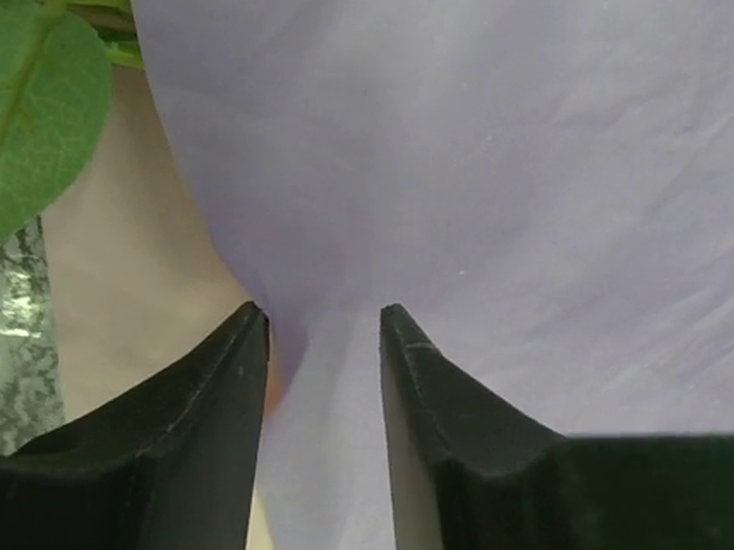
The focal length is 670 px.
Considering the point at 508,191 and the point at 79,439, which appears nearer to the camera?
the point at 79,439

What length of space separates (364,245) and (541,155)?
0.053 metres

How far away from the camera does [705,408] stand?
0.798 feet

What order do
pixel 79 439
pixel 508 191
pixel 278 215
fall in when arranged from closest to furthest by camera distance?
pixel 79 439 < pixel 278 215 < pixel 508 191

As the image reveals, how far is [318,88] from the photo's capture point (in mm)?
147

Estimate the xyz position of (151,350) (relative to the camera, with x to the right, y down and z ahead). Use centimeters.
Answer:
(-5.2, 1.8, 16.3)

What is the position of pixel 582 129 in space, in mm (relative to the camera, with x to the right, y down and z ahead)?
(56, -38, 174)

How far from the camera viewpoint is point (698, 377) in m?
0.236

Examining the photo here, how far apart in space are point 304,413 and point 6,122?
110mm

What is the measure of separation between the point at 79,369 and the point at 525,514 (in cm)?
14.1

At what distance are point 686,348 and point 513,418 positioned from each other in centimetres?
16.7

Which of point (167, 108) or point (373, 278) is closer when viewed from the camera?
point (167, 108)

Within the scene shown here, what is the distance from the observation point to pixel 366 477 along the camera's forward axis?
0.201 m

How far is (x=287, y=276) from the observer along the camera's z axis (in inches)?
6.43

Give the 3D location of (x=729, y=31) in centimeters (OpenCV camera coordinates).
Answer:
(9.9, -6.6, 18.0)

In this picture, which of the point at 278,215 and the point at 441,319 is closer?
the point at 278,215

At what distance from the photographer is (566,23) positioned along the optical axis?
16.3cm

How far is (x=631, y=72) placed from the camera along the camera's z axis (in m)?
0.171

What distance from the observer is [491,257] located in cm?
18.3

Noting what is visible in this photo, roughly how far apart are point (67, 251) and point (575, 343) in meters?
0.147

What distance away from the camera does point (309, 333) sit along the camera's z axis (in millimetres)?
173

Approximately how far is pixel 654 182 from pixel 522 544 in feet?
0.549

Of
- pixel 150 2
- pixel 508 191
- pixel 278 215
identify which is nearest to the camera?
pixel 150 2
